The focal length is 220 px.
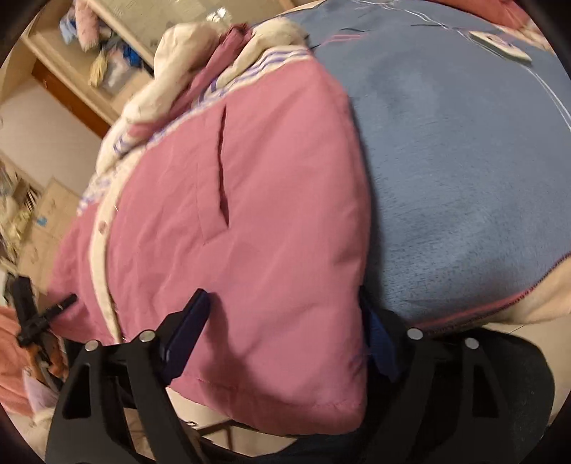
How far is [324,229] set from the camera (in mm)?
98

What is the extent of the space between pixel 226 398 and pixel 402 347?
0.315 feet

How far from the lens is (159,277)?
157 mm

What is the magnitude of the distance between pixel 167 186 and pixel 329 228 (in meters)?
0.169

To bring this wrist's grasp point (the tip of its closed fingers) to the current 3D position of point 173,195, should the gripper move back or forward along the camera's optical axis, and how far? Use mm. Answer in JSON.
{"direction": "forward", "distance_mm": 49}

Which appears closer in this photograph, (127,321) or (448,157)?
(448,157)

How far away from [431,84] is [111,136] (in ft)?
1.832

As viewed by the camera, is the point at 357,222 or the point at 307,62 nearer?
the point at 357,222

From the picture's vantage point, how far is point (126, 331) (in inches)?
7.26

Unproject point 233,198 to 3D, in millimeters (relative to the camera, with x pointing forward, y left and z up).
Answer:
(139, 32, 22)

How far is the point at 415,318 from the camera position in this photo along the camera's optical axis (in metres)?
0.087

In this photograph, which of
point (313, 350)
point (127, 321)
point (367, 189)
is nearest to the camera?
point (313, 350)

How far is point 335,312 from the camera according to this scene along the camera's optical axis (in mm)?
86

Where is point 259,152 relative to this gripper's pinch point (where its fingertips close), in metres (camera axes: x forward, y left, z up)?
(0.010, 0.017, 0.090)

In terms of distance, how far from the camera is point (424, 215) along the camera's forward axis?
0.097 m

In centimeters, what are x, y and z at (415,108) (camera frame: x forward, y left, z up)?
(12.0, -9.7, 9.1)

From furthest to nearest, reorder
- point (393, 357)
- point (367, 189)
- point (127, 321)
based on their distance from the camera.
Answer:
point (127, 321) > point (367, 189) > point (393, 357)

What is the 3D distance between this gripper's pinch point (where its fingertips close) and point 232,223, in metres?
0.053

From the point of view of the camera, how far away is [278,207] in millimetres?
117

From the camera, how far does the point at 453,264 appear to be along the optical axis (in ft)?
0.271

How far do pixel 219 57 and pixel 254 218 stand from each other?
262mm

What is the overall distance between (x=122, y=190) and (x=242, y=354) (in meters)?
0.300

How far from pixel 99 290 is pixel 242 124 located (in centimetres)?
27.5

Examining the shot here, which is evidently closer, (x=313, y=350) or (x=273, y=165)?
(x=313, y=350)

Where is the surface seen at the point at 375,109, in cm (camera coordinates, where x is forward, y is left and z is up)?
(13.4, -6.9, 9.2)

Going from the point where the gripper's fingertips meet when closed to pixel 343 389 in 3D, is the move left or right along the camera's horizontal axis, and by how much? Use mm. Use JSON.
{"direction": "right", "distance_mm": 25}

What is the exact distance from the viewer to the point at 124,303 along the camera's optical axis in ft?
0.600
